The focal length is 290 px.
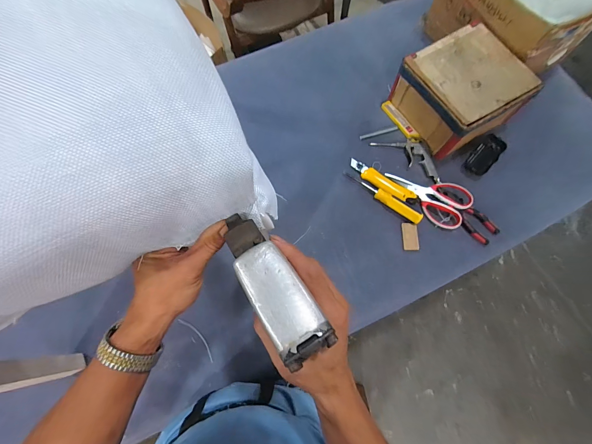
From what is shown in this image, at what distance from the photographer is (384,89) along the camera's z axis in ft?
2.587

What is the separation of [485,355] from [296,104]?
4.363 ft

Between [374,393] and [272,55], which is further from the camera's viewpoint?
[374,393]

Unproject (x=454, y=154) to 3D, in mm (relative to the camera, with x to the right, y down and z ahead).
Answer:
(400, -172, 726)

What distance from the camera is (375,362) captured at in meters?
1.262

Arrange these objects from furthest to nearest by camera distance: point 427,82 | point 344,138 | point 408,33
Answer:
point 408,33, point 344,138, point 427,82

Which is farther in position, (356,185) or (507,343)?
(507,343)

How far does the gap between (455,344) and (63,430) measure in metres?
1.432

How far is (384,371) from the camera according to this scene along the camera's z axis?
125.7 cm

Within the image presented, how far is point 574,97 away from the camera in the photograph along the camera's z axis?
823 mm

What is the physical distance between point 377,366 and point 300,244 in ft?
3.000

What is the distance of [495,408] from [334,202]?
1194 mm

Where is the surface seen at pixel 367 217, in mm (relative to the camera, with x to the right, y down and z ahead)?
(167, -10, 664)

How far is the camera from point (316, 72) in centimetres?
75.7

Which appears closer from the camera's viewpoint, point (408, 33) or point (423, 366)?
point (408, 33)

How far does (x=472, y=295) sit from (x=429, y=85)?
1.089m

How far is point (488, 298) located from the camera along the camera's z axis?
4.539ft

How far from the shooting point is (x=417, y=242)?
643mm

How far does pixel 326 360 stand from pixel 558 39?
2.761 ft

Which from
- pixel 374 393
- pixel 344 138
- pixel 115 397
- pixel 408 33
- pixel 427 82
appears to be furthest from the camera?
pixel 374 393

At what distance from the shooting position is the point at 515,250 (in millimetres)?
1373

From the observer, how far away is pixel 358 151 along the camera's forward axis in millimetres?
707

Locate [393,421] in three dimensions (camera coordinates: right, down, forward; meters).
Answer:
(0.409, 0.836, 1.204)
